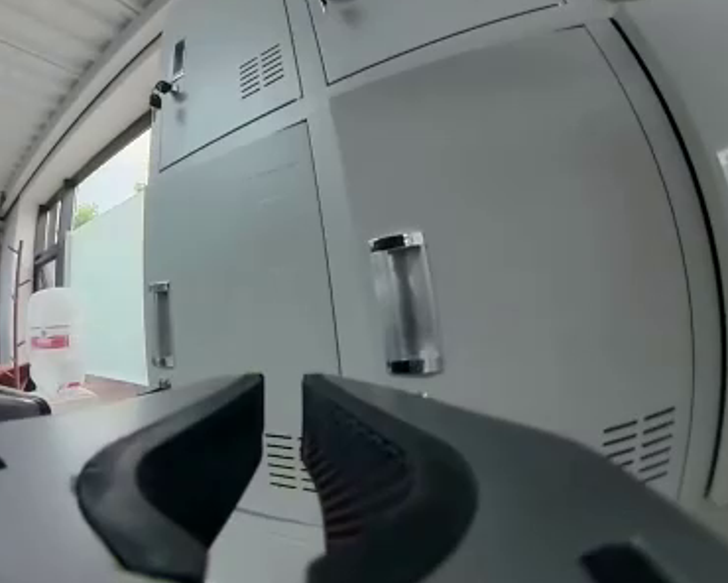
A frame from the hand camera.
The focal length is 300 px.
Is it the spot at (305, 142) or the spot at (97, 136) that's farther from the camera? Reply in plain English.
Of the spot at (305, 142) and the spot at (97, 136), the one sitting further away is the spot at (97, 136).
Please report the distance between the lens and the spot at (341, 335). Reply in plain English.
The spot at (341, 335) lies at roughly 270 mm from the camera.
Can you measure the spot at (241, 241) to the spot at (341, 335)? Reply in plain English.
The distance separating the spot at (241, 241) and the spot at (341, 335) is roughly 145 mm.
Can you tell how far the spot at (313, 213) is from the camera? Reply in plain English.
The camera sees the spot at (313, 213) at a depth of 275 mm.
Estimate the real-world distance between the spot at (414, 46) and the spot at (313, 213). Reply in plain English.
The spot at (414, 46) and the spot at (313, 213) are 198 mm apart.
